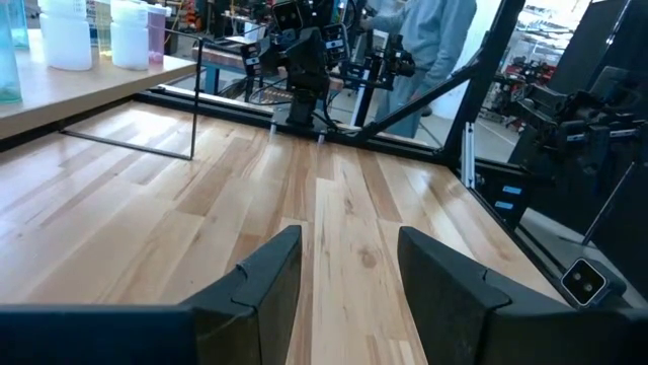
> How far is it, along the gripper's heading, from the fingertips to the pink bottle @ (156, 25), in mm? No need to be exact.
316 mm
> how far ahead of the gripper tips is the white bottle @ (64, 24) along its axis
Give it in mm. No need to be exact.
208 mm
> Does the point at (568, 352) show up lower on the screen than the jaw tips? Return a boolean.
True
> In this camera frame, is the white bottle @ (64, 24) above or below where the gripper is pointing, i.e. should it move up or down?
Up
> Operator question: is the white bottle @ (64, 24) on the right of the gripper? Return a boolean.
False
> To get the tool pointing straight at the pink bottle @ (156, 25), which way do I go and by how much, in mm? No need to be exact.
207 mm to the left; 100 mm up
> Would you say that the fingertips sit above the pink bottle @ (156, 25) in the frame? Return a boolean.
False
